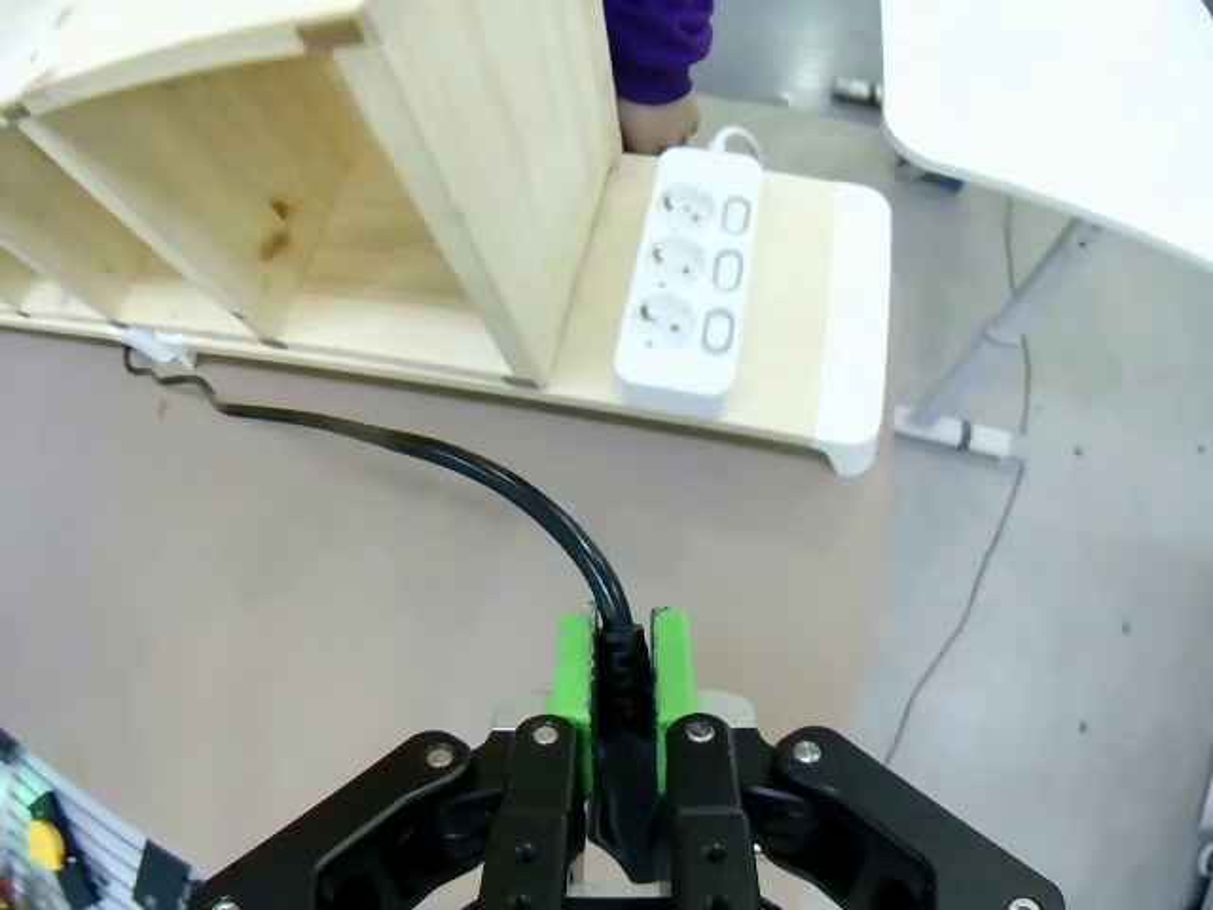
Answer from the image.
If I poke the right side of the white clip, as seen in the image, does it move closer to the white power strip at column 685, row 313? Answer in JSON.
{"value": "no"}
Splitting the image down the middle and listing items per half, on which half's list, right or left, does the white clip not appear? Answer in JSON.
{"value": "right"}
